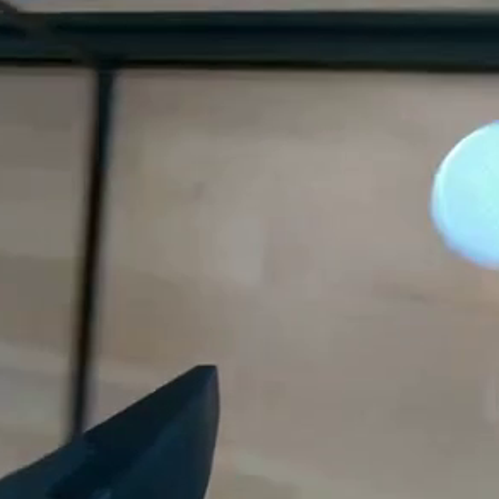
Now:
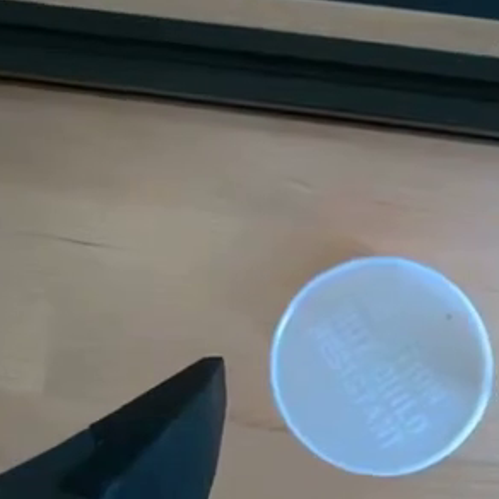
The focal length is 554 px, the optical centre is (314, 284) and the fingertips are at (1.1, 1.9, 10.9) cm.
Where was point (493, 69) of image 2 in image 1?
out of view
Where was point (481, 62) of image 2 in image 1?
out of view
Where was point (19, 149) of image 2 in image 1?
[249, 113]
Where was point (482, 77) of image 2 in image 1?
out of view
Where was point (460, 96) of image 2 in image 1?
out of view
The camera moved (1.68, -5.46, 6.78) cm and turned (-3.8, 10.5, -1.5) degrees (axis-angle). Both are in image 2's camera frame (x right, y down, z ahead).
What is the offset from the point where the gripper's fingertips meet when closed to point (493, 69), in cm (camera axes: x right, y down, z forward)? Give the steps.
In image 1: out of view, so can't triangulate
Depth by eye ≈ 14.8 cm
Right of the camera = (x - centre x) × depth / focal length = (493 - 314) × 14.8 / 554 = 4.8 cm
Down from the camera = (y - centre y) × depth / focal length = (69 - 284) × 14.8 / 554 = -5.7 cm
From the fingertips = (right, down, depth) - fingertips = (4.8, -5.7, 14.8) - (1.1, 1.9, 10.9) = (3.7, -7.6, 3.9) cm
Between the fingers? no
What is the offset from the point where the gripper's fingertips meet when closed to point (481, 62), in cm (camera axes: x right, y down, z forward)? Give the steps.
In image 1: out of view, so can't triangulate
Depth by eye ≈ 14.8 cm
Right of the camera = (x - centre x) × depth / focal length = (481 - 314) × 14.8 / 554 = 4.5 cm
Down from the camera = (y - centre y) × depth / focal length = (62 - 284) × 14.8 / 554 = -5.9 cm
From the fingertips = (right, down, depth) - fingertips = (4.5, -5.9, 14.8) - (1.1, 1.9, 10.9) = (3.4, -7.8, 3.9) cm
Between the fingers? no
